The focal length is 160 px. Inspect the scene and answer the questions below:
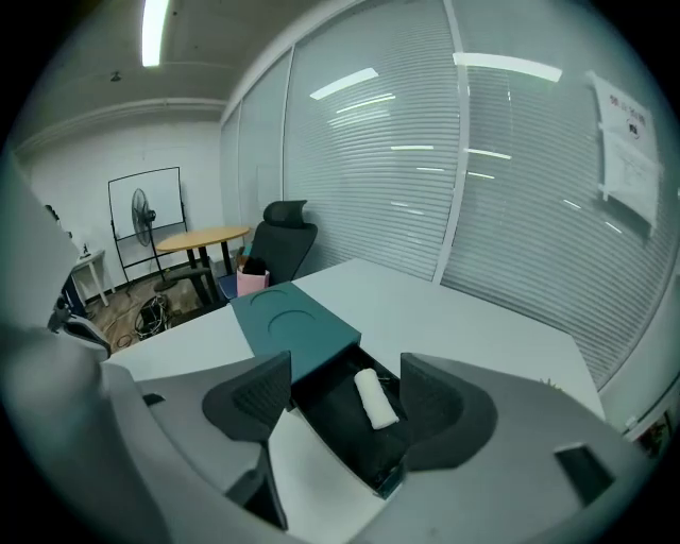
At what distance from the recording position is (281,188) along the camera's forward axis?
108.6 cm

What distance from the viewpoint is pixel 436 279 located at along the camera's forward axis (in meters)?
0.60

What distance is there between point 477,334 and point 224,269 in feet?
8.86

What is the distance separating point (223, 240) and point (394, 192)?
1.44m

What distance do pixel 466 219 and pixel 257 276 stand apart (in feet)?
3.19

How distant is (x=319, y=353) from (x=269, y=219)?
1.03m

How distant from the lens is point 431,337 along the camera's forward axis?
1.099 ft

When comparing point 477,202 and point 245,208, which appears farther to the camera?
point 245,208

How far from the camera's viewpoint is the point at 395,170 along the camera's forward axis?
1.951 ft

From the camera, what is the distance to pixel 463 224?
503 millimetres

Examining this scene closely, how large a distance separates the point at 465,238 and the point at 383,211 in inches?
14.39

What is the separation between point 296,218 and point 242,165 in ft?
4.80

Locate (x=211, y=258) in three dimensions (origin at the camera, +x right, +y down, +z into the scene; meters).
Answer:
(-1.998, -0.242, 2.037)

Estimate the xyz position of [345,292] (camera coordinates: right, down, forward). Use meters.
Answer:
(0.008, 0.058, 0.506)

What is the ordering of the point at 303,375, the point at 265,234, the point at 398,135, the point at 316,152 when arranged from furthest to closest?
1. the point at 265,234
2. the point at 316,152
3. the point at 398,135
4. the point at 303,375

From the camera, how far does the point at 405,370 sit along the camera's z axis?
80 millimetres

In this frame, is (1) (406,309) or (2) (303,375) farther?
(1) (406,309)

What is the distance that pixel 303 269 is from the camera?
1.21 metres

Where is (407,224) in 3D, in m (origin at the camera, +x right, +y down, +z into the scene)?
(0.273, -0.213, 0.641)

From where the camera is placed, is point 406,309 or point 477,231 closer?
point 406,309

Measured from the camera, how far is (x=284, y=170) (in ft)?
3.41

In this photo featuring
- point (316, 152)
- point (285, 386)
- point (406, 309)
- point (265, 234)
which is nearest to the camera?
point (285, 386)

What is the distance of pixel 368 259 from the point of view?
2.686 ft
